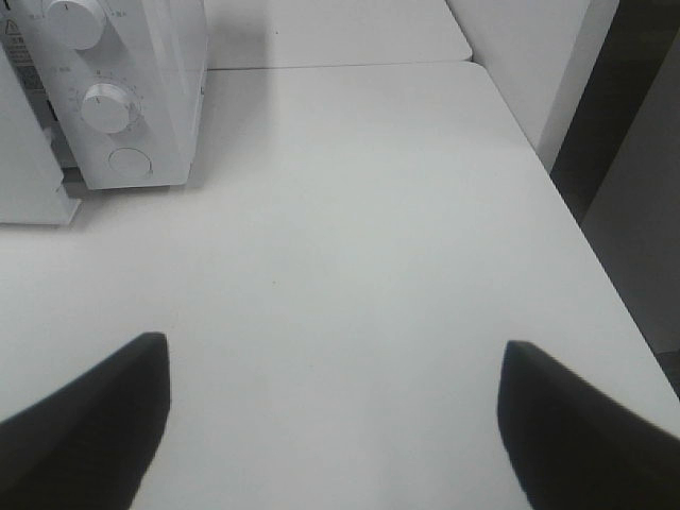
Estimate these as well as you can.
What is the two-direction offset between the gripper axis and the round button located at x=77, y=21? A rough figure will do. left: 18 cm, then up: 8 cm
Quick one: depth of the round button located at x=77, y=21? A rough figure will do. around 37 cm
